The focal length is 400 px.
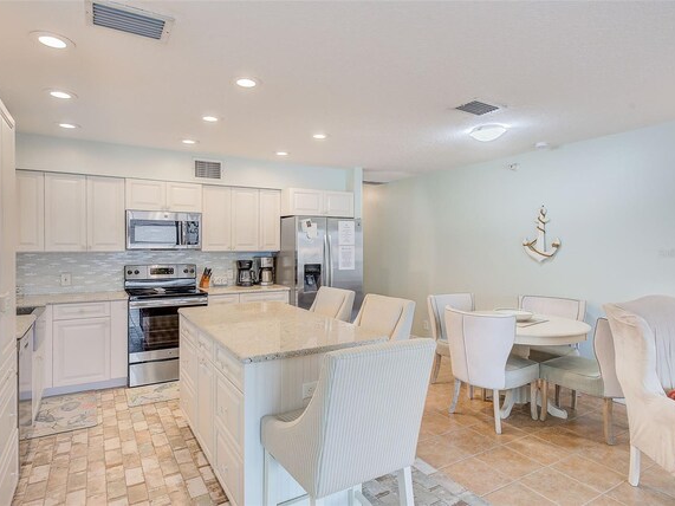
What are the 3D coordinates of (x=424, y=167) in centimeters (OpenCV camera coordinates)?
(116, -115, 542)

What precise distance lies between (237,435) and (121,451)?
4.53 feet

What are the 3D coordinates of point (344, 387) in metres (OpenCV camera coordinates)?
(0.02, 0.49, 1.47)

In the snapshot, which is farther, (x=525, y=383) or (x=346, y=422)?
(x=525, y=383)

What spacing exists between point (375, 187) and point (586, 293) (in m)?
3.72

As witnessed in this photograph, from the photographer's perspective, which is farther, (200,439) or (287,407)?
(200,439)

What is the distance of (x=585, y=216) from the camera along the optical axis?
13.4 feet

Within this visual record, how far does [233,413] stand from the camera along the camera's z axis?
1967 millimetres

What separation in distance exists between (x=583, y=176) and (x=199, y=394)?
4.03m

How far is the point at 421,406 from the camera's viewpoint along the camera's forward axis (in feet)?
5.67

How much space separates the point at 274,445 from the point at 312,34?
6.41 ft

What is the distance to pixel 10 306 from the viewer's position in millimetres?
1931

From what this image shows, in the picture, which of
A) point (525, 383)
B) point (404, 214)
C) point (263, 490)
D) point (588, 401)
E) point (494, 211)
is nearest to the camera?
point (263, 490)

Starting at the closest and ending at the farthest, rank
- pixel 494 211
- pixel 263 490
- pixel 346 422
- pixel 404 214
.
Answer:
pixel 346 422
pixel 263 490
pixel 494 211
pixel 404 214

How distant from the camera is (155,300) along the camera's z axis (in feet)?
13.0

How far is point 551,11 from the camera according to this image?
1828mm

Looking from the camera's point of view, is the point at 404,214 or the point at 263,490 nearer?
the point at 263,490

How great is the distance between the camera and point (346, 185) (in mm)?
5563

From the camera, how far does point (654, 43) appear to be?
2121 millimetres

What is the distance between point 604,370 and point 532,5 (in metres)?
2.43

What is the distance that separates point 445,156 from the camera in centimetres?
477

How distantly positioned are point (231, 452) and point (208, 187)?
3.31 m

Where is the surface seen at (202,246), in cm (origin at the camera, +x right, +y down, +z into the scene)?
(-156, -7, 459)
